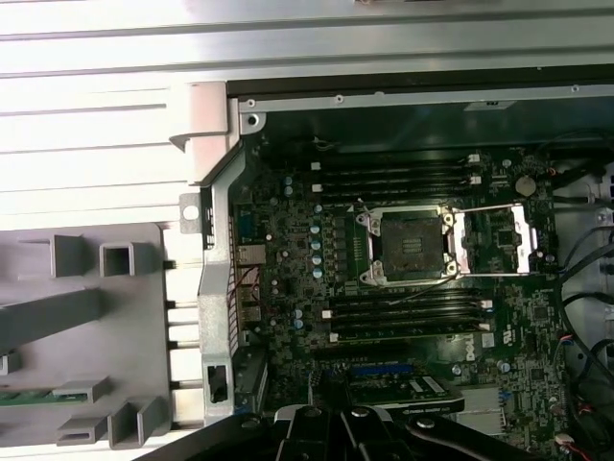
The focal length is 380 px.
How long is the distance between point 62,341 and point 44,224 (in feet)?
0.386

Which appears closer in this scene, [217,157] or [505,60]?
[217,157]

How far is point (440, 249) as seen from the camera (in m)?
0.360

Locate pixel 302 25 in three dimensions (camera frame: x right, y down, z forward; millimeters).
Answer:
(-3, -214, 384)

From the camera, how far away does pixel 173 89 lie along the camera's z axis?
21.4 cm

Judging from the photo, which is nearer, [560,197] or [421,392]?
[421,392]

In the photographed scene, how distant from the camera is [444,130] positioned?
0.295 metres

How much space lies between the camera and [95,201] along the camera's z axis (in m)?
0.378

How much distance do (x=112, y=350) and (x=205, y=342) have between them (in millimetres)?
216

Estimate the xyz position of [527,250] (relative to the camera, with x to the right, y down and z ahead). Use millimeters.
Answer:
(185, 12, 315)

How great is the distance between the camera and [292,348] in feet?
1.174

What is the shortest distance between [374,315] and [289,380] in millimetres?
101

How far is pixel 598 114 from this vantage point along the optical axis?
272mm

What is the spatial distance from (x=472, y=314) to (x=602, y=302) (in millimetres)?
144

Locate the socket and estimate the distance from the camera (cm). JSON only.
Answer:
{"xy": [413, 241], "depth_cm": 36.1}

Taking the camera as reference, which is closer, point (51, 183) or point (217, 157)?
point (217, 157)

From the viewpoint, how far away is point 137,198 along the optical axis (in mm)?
379

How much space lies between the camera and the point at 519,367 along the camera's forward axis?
362mm
